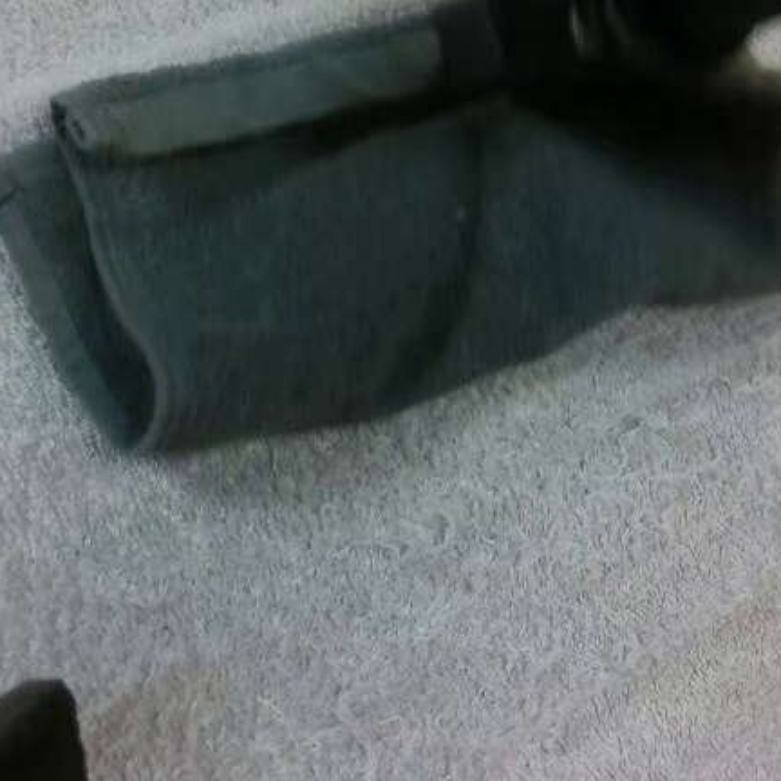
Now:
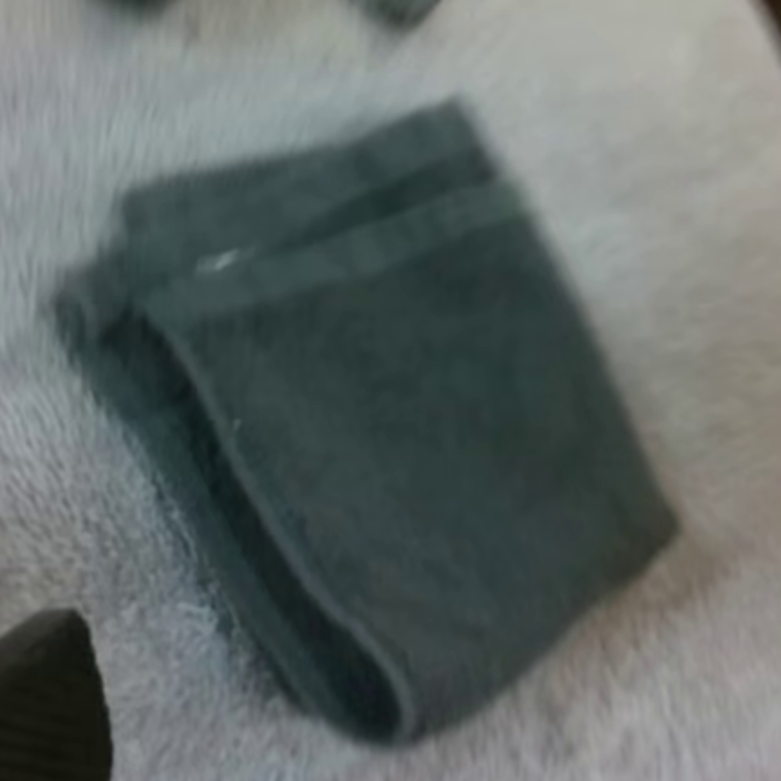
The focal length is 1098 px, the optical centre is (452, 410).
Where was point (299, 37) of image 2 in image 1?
out of view
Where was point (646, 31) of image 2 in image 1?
out of view
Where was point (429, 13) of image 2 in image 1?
out of view
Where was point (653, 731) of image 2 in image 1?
out of view
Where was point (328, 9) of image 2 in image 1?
out of view
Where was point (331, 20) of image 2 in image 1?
out of view
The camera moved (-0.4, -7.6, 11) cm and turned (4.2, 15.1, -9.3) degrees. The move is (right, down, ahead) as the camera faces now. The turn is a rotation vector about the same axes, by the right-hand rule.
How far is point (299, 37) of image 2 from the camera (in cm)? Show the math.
Same point in image 1: out of view, so can't triangulate
Depth by eye ≈ 34.2 cm
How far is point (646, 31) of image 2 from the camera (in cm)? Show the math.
Same point in image 1: out of view, so can't triangulate
Depth by eye ≈ 46.7 cm
